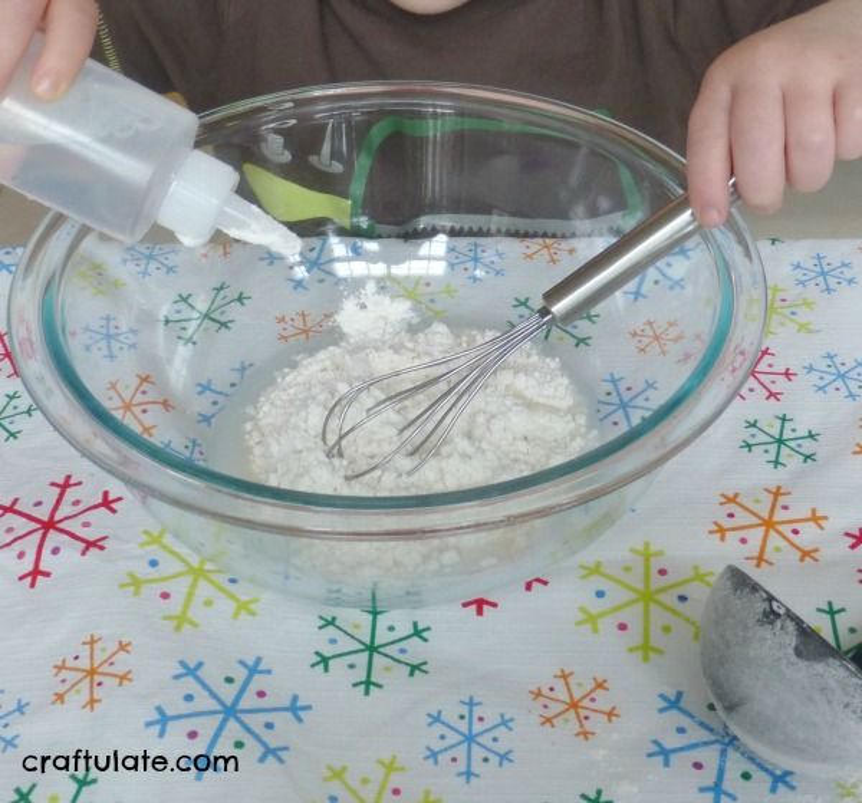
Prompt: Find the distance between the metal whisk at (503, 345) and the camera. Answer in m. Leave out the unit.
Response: 0.51

